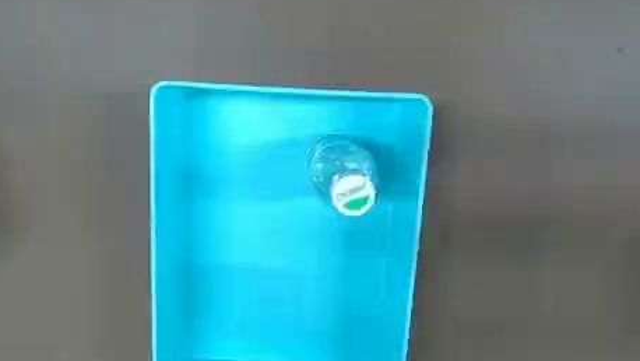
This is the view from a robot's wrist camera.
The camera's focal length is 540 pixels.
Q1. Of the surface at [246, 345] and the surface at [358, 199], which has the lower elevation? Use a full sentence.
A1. Of the surface at [246, 345] and the surface at [358, 199], the surface at [246, 345] is lower.

